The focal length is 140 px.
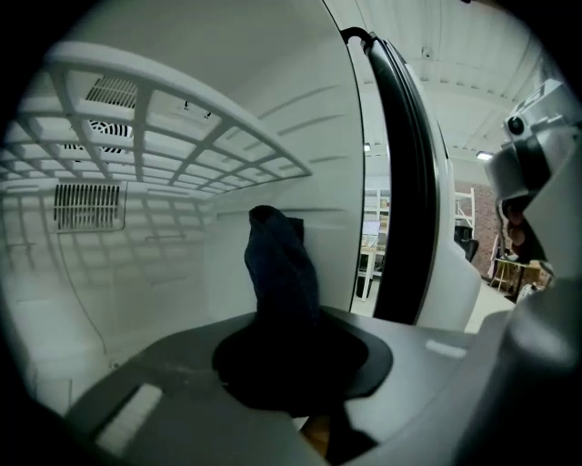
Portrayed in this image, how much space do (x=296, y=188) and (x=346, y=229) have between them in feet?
0.170

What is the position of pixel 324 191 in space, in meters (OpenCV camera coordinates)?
(0.021, -0.034, 0.098)

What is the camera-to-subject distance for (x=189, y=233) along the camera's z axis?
0.169 meters

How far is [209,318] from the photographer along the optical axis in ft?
0.639

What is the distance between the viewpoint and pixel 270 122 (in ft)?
0.406

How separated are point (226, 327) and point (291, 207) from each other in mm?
97

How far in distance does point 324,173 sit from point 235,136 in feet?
0.507

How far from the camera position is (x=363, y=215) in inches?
3.52

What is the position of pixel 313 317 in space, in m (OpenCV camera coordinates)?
(0.012, 0.057, 0.089)

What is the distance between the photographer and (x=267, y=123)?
12.6 centimetres

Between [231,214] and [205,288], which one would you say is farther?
[205,288]

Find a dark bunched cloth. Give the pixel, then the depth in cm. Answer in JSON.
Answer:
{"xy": [279, 274], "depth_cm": 9.6}

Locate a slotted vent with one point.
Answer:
(89, 206)

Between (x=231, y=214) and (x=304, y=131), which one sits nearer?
(x=304, y=131)

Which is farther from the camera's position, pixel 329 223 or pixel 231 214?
pixel 231 214

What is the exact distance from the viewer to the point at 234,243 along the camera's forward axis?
6.14 inches

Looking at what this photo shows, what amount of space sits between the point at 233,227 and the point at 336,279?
0.128 meters

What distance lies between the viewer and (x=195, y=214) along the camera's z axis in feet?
0.569

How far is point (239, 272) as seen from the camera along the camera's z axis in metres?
0.152
